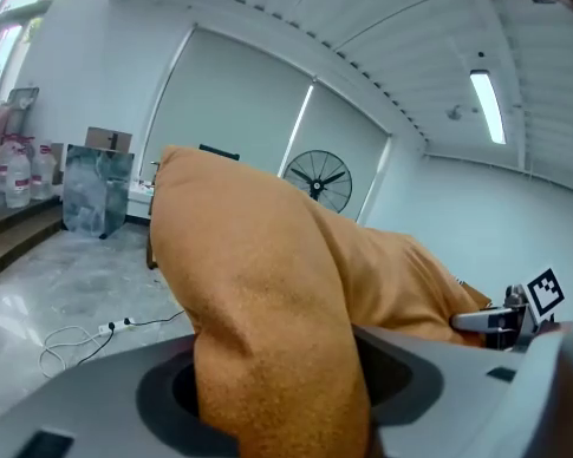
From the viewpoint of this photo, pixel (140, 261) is 4.1 feet away.
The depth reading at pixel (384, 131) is 9.3 feet.
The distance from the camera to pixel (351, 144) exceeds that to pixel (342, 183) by 2.6 feet.
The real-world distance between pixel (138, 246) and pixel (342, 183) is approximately 7.2 feet.
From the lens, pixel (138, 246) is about 4.7 feet away.
